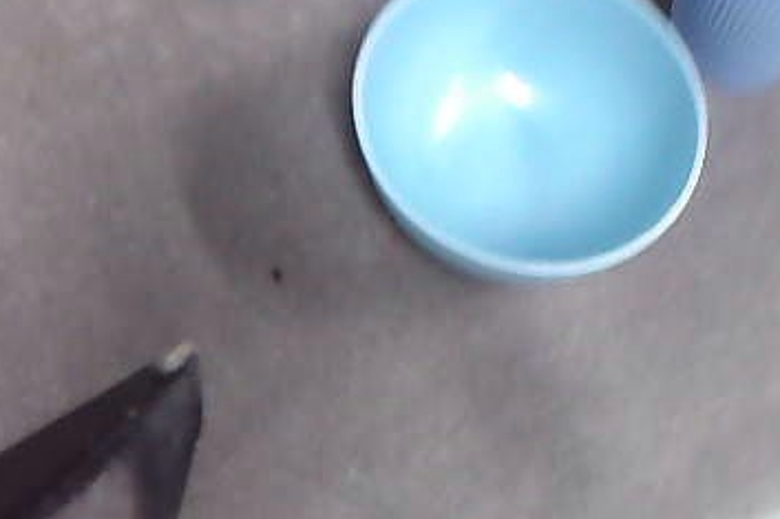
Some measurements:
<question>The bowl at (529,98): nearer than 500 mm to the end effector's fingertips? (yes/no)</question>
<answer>Yes.</answer>
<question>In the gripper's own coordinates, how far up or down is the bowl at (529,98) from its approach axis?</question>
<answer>51 mm down.</answer>
